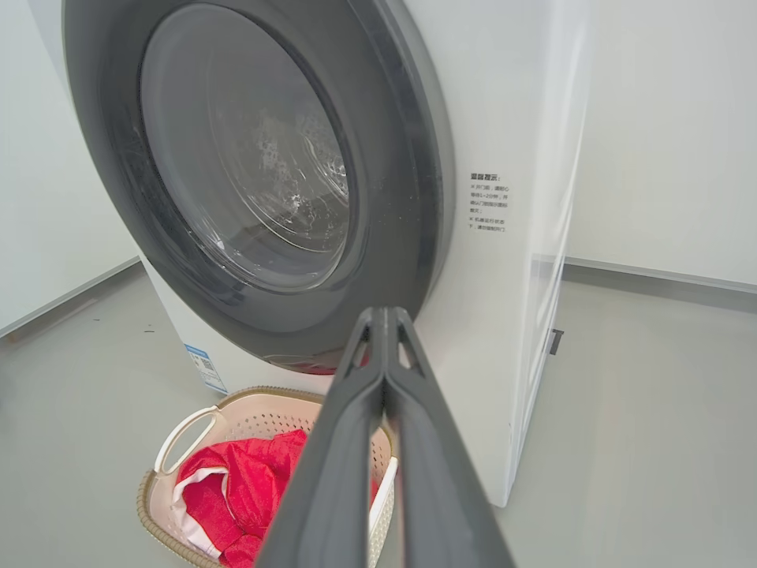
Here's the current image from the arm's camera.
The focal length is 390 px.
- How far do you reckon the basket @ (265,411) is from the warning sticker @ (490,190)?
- 502 millimetres
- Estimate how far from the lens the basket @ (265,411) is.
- 651 millimetres
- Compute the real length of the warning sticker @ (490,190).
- 50 millimetres
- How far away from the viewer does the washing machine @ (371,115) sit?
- 304 millimetres
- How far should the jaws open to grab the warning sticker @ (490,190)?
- 34 millimetres
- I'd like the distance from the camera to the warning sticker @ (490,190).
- 330 millimetres
